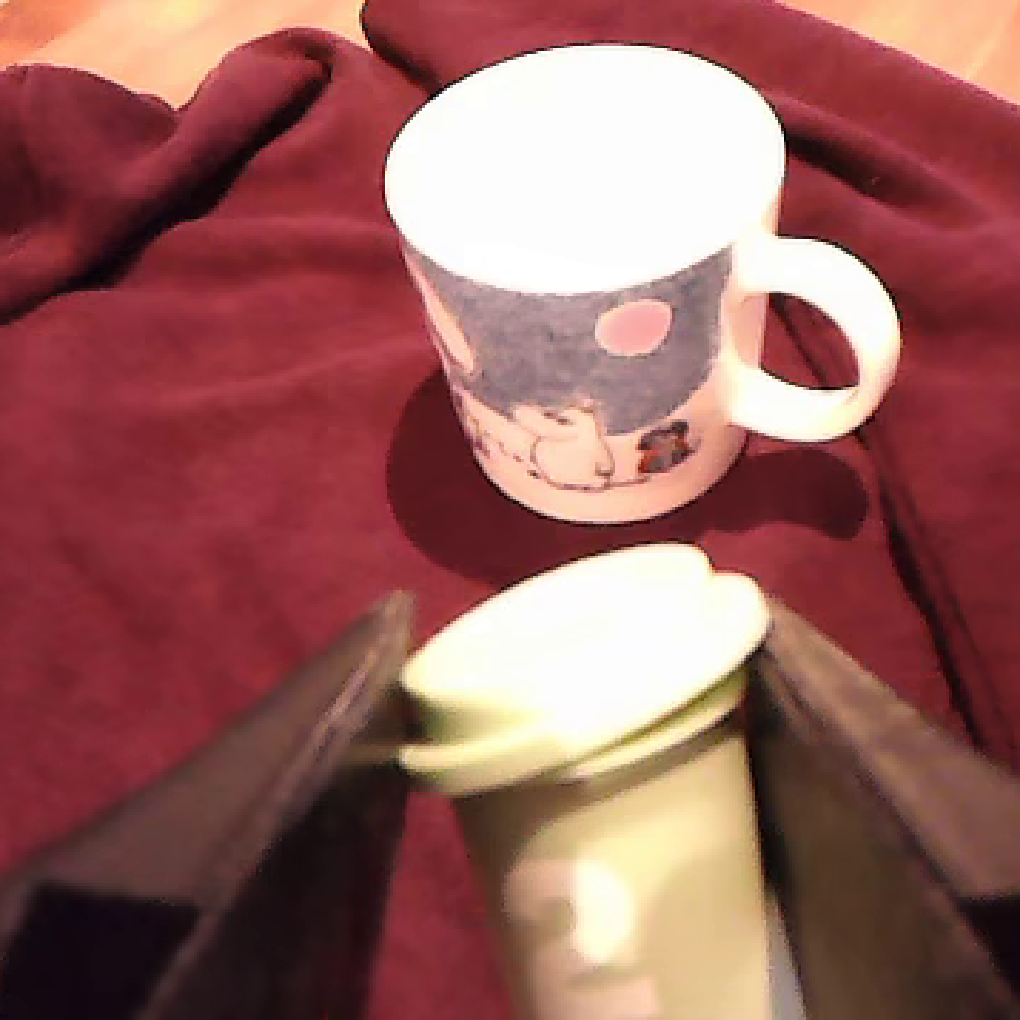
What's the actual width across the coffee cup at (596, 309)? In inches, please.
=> 3 in
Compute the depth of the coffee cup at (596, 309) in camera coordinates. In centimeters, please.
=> 24 cm
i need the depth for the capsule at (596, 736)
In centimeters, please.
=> 10 cm
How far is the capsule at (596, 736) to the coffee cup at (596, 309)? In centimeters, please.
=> 15 cm
